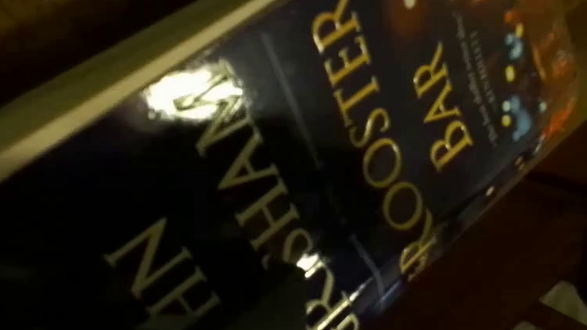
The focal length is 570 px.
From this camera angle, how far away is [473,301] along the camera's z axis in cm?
89.6

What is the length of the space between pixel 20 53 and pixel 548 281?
907mm

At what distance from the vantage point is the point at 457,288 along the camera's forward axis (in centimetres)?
93.4

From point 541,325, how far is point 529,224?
243mm

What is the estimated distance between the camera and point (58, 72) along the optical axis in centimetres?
12.9

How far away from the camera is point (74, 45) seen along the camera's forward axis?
129 millimetres

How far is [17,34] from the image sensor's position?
0.122 meters

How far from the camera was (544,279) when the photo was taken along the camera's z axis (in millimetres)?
885

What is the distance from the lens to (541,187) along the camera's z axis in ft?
3.592

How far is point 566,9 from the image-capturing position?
9.49 inches

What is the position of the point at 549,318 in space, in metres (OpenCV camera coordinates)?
(0.376, 0.226, 0.820)

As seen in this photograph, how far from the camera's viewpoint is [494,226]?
3.454 feet

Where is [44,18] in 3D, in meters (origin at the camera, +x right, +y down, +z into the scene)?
(-0.052, -0.031, 0.125)

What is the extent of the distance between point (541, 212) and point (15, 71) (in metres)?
1.047

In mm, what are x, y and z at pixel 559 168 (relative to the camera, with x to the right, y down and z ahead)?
(528, 7, 1113)
